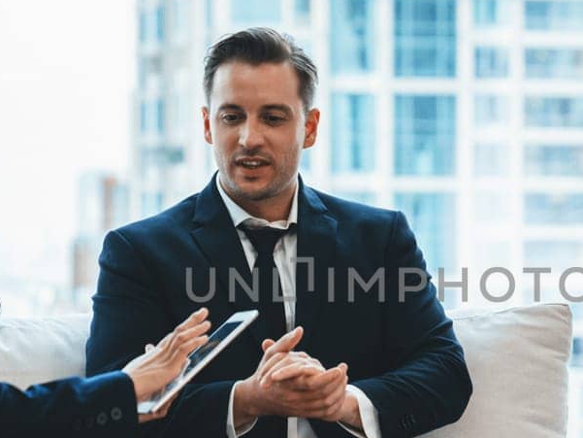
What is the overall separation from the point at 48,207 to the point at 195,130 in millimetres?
368

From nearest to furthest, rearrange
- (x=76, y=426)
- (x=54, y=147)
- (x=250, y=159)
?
1. (x=76, y=426)
2. (x=250, y=159)
3. (x=54, y=147)

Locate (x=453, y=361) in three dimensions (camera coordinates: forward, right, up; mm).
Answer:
(2719, 307, -270)

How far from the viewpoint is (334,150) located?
132 inches

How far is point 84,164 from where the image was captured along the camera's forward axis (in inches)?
130

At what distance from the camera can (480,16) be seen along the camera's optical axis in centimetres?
343

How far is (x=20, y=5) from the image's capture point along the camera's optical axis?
10.8ft

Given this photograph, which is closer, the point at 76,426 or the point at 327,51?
the point at 76,426

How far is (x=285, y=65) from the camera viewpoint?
2847 millimetres

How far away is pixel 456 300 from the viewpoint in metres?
3.38

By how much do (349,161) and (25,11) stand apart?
798 millimetres

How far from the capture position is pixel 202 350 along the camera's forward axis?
7.30 ft

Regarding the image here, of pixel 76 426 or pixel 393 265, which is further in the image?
pixel 393 265

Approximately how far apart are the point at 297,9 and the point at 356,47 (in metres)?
0.16

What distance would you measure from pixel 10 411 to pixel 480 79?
1.71 meters

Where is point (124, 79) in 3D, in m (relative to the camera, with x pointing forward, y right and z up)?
(3.33, -0.37, 0.31)

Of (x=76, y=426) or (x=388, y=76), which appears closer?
(x=76, y=426)

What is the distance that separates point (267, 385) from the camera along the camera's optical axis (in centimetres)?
246

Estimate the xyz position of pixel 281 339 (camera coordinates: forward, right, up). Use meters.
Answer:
(2.58, -0.02, -0.21)

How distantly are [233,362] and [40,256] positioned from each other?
74cm

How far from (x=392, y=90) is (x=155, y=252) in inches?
34.6

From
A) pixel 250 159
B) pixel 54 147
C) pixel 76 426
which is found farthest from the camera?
pixel 54 147

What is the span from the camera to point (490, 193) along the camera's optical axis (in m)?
3.40
